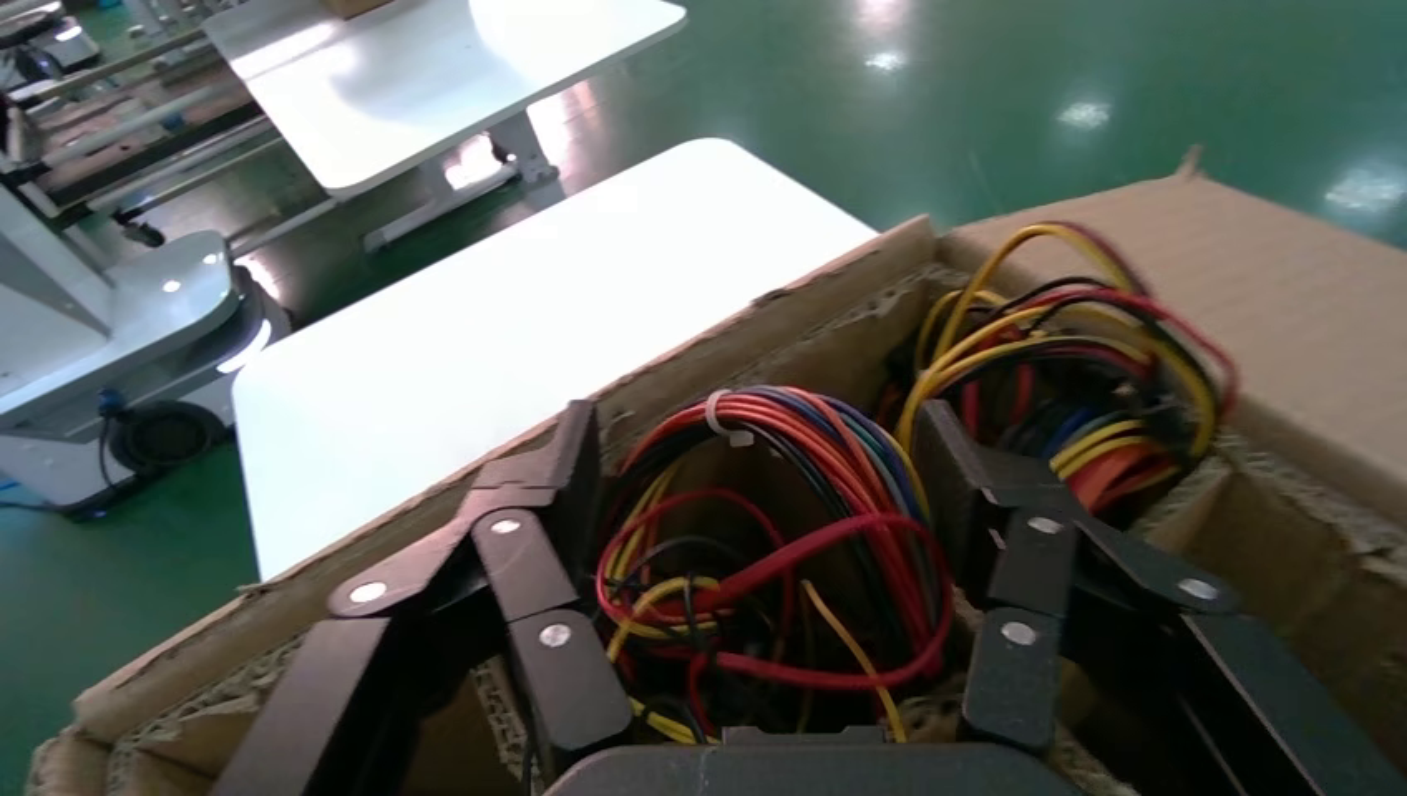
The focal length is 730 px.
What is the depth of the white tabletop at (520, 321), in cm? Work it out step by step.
True span ≈ 59.3 cm
Endpoints: (244, 478), (782, 174)
Span in the image = √((782 − 244)² + (478 − 174)²) = 618 px
Depth = focal length × true span ÷ span in the image = 730 × 59.3 ÷ 618 = 70.0 cm
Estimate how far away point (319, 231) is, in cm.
216.2
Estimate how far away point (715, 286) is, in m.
0.671
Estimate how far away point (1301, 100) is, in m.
1.765
